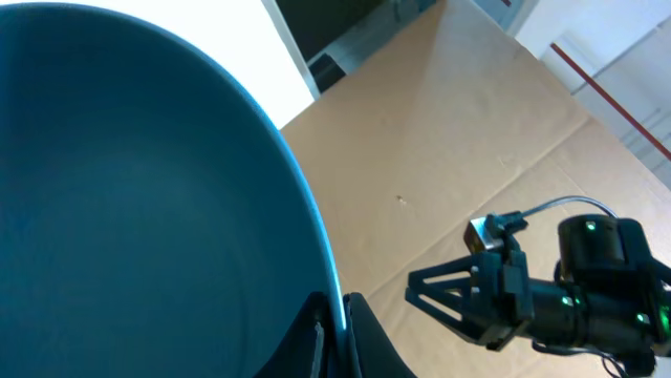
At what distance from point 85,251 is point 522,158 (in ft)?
2.372

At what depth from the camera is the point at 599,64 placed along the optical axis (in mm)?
2233

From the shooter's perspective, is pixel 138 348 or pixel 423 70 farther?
pixel 423 70

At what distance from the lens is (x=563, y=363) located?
2.076 ft

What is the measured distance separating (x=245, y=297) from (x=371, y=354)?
0.080 m

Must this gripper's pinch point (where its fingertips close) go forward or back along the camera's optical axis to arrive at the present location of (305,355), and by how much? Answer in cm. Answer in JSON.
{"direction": "back", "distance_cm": 3.4}

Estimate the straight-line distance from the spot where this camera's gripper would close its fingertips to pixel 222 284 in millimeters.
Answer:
58

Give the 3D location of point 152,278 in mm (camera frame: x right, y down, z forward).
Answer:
(-75, 36, 137)

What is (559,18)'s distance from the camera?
186.8 cm

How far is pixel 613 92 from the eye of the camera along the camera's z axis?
2.253 meters

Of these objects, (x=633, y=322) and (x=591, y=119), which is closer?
(x=633, y=322)

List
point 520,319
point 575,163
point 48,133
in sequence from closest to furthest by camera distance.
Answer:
1. point 48,133
2. point 520,319
3. point 575,163

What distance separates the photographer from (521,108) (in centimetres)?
68.7

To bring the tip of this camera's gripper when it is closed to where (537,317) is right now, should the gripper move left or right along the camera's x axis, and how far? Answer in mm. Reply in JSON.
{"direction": "right", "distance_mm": 177}

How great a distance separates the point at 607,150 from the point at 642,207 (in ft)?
0.401

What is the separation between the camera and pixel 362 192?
2.356 feet

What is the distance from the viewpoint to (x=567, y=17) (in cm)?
194.5

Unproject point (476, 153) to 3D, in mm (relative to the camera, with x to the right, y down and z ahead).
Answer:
(281, -73, 691)

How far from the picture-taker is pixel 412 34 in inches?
28.93

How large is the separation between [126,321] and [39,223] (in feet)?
0.177

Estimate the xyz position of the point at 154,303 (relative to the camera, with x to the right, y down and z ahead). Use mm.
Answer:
(-75, 46, 137)

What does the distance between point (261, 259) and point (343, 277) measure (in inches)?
23.69

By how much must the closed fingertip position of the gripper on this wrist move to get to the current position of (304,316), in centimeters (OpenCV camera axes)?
(-0.7, -0.5, -1.8)

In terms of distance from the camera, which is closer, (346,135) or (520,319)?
(520,319)

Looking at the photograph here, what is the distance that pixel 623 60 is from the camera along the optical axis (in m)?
2.247

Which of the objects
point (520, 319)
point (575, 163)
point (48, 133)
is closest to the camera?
point (48, 133)

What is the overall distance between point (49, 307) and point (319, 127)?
0.642 metres
